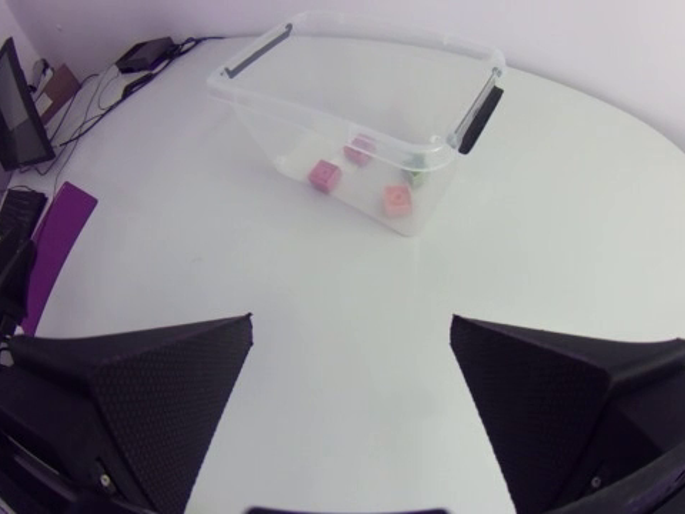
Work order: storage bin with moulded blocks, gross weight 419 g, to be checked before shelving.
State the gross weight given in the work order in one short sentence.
The gross weight is 419 g.
Quick one: depth of the orange brick near (397, 200)? (in mm) A rough figure will do.
About 317 millimeters from the camera.
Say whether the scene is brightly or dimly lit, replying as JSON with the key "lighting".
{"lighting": "bright"}
Figure out the depth difference between pixel (298, 180) and the closer pixel (290, 301)
(in mm) A rough figure will do.
Around 68 millimeters deeper.
Looking at this photo, what's the depth of pixel (530, 133)? (in mm) A rough figure will do.
415 millimeters from the camera.
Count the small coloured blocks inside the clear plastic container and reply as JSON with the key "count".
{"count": 4}
Which object, pixel (373, 480) or pixel (518, 230), has more distance to the camera?
Pixel (518, 230) is farther.
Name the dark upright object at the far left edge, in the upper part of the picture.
A monitor or screen
